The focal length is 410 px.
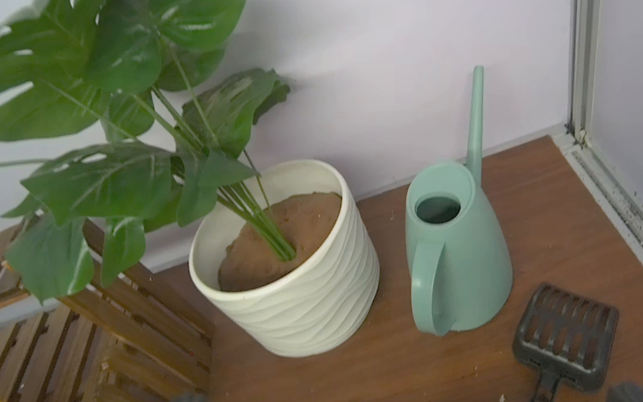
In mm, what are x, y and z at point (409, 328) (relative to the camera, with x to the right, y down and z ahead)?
(120, 155, 534)

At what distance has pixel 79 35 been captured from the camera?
0.36 m

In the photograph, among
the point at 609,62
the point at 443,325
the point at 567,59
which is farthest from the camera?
the point at 567,59

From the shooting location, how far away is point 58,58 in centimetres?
35.6

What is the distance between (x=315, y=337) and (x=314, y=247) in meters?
0.10

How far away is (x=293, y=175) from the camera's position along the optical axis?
1.892 ft

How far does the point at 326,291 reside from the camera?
0.48m

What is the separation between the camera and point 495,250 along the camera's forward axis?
0.44 meters

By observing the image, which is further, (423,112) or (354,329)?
(423,112)

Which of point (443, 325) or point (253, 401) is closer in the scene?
point (443, 325)

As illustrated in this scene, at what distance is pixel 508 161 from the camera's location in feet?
2.07

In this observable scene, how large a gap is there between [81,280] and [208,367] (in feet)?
1.05

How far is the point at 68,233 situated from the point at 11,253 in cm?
6.7

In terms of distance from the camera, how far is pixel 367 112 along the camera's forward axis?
2.046ft

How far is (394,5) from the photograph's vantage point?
1.719 ft

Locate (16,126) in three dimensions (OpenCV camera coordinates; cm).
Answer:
(-24.5, -5.9, 38.1)

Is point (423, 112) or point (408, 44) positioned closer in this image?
point (408, 44)

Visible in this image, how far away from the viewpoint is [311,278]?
45.9 cm

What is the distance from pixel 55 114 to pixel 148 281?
23.7cm

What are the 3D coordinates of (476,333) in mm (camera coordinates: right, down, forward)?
(194, 153, 487)

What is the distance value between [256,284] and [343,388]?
6.44 inches

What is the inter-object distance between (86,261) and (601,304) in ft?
1.66

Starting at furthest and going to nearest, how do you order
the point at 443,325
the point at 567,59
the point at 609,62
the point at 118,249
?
the point at 567,59 > the point at 609,62 > the point at 443,325 > the point at 118,249
